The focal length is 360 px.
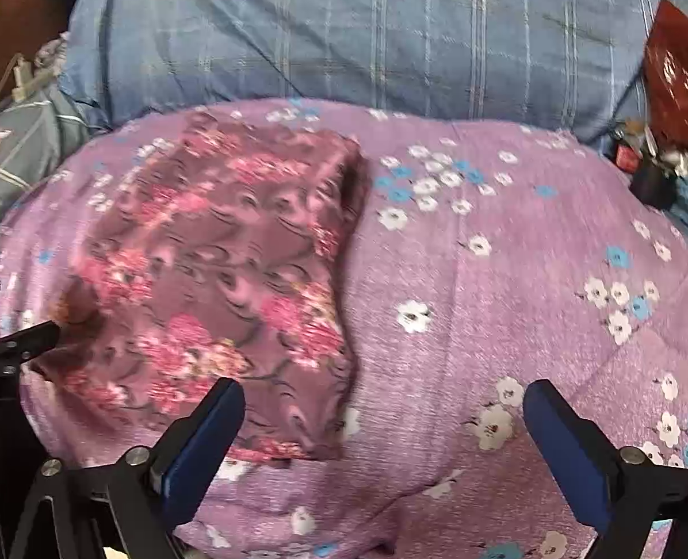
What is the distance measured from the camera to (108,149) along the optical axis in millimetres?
445

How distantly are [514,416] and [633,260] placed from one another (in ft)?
0.659

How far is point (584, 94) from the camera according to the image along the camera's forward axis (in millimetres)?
408

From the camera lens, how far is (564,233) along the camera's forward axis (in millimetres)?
271

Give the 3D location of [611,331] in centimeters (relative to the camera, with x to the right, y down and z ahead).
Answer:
(20.2, 4.1, 21.1)

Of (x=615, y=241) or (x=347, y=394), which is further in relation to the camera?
(x=615, y=241)

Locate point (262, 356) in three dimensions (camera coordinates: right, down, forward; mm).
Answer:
(-48, 44, 198)

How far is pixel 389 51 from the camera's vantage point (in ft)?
1.508

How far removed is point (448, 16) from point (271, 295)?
492 mm

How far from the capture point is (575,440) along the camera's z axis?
0.067 metres

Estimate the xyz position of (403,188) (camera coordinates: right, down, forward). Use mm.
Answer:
(55, -84, 318)

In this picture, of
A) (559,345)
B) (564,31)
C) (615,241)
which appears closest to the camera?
(559,345)

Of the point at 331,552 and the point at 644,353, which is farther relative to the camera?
the point at 644,353

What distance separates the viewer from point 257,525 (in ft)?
0.490

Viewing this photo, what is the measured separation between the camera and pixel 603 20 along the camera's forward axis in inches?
13.00

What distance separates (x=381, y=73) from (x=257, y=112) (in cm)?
19.9

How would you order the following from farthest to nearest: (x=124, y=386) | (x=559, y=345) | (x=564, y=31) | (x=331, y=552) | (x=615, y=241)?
(x=564, y=31) → (x=615, y=241) → (x=559, y=345) → (x=124, y=386) → (x=331, y=552)

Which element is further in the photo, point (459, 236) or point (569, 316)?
point (459, 236)

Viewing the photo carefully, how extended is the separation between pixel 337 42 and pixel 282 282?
1.473 ft

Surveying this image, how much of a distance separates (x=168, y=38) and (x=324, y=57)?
1.094 ft

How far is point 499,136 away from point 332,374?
14.69 inches

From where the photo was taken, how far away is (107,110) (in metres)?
0.574

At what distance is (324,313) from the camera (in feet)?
0.704
